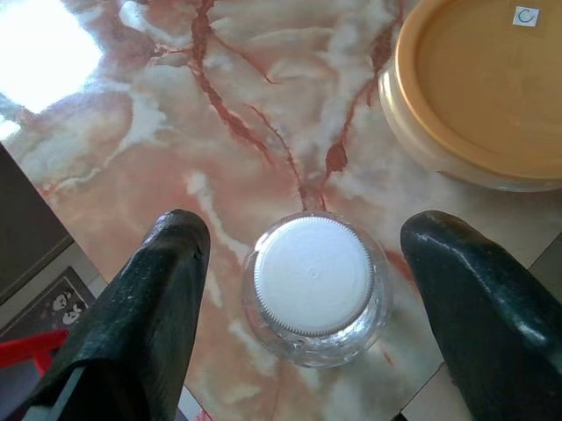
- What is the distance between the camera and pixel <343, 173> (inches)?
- It's roughly 8.8 inches from the lens.
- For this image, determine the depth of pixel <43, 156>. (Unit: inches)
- That's 10.0 inches.
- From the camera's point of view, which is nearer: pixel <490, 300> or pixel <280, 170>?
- Pixel <490, 300> is closer to the camera.
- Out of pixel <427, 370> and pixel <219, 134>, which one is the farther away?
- Pixel <219, 134>.
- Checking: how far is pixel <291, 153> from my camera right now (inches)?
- Pixel <291, 153> sits about 9.1 inches away.
